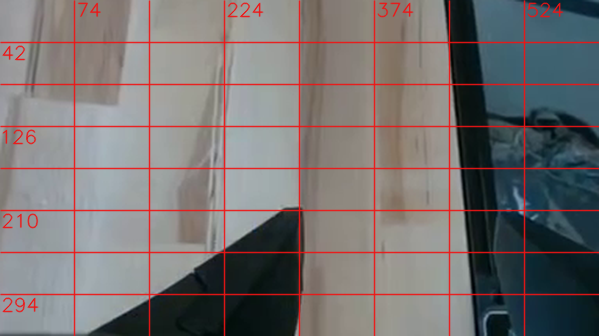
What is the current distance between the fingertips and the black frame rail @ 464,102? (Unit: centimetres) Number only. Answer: 20.4
